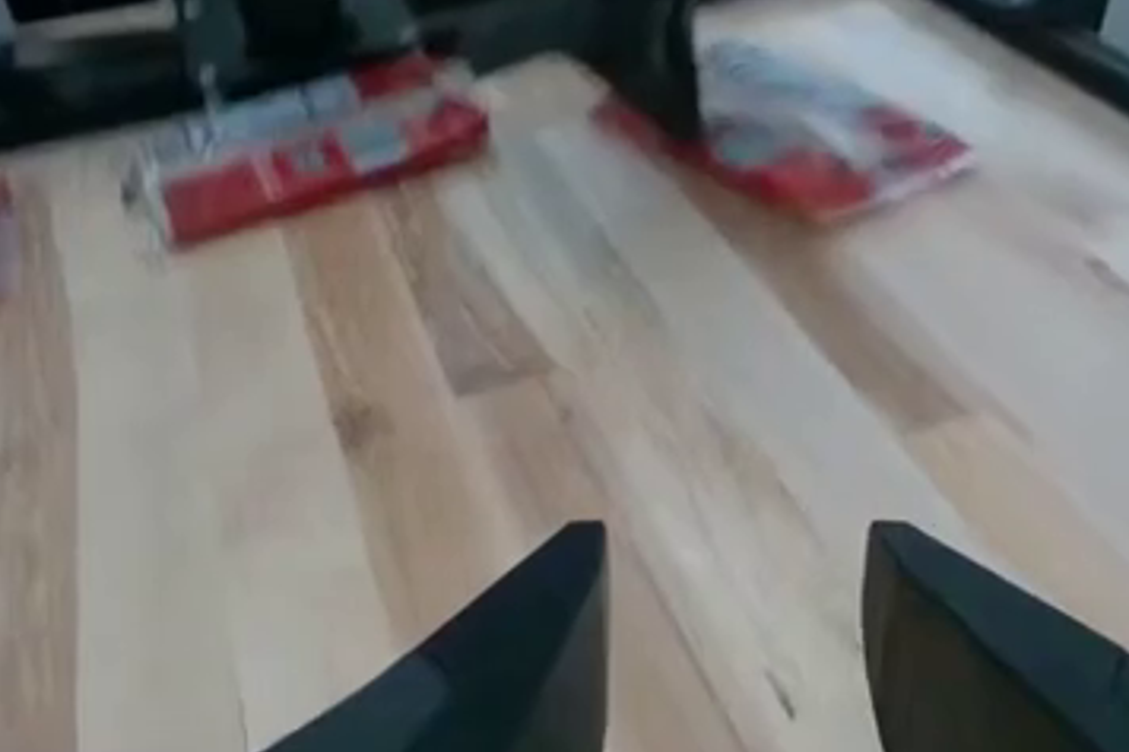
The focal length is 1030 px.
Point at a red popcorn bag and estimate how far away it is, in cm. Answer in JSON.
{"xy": [385, 122], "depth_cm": 51.3}
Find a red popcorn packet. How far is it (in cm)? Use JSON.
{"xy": [813, 144], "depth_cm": 50.0}
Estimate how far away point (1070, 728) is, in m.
0.06
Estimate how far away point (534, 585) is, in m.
0.09
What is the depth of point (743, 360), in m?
0.39
